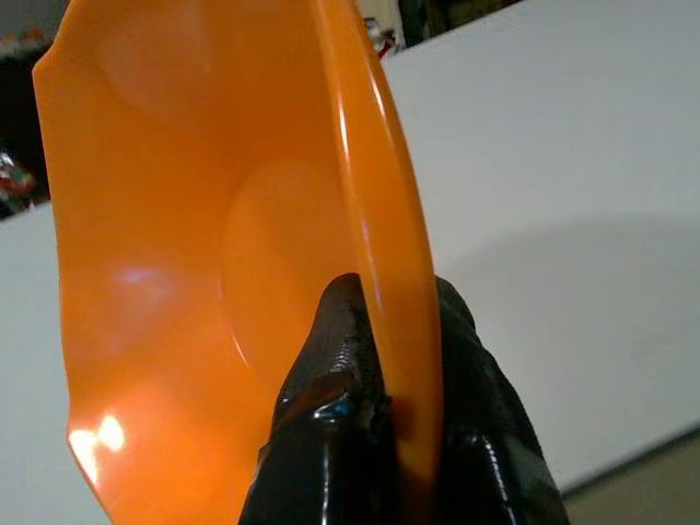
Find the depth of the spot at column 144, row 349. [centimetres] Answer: 18.4 cm
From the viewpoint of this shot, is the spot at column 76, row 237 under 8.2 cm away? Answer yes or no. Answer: No
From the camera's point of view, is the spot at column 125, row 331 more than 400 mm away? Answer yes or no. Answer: No
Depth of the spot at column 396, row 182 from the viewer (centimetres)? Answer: 6.0 cm
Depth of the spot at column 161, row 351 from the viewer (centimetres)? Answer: 18.3 cm
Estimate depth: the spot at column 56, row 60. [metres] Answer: 0.160 m
